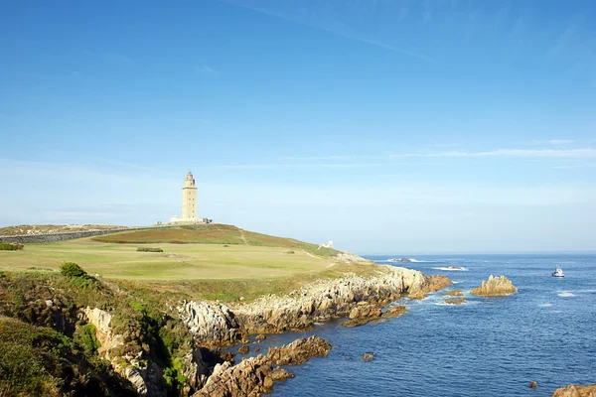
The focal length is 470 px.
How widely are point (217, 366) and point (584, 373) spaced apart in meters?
32.7

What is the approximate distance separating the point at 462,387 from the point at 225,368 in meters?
19.9

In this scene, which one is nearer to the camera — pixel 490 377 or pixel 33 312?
pixel 33 312

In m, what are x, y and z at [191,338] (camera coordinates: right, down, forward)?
(-8.96, 11.80, 39.28)

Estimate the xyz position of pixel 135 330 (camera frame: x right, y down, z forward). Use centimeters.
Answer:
(-1199, 979, 3456)

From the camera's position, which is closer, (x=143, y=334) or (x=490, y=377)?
(x=143, y=334)

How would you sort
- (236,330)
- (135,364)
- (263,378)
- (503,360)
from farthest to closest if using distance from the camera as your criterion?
1. (236,330)
2. (503,360)
3. (263,378)
4. (135,364)

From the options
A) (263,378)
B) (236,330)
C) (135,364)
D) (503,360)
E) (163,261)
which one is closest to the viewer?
(135,364)

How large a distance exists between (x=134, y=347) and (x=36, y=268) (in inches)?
924

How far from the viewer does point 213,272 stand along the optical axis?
248ft

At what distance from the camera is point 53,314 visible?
33.8 meters

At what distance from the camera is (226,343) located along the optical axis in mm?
51906

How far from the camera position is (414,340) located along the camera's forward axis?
55.8 meters

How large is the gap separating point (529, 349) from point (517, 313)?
2499 cm

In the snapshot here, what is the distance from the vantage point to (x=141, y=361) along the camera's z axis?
32562 mm

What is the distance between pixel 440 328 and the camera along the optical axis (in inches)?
2490

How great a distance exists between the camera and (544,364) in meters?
45.4

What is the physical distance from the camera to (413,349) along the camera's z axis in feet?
169

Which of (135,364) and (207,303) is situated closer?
(135,364)

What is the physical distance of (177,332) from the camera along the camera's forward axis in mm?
39344

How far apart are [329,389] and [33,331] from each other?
76.0 ft

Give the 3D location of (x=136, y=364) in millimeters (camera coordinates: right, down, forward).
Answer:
(-11037, 11377, 32000)

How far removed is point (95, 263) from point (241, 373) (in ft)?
135
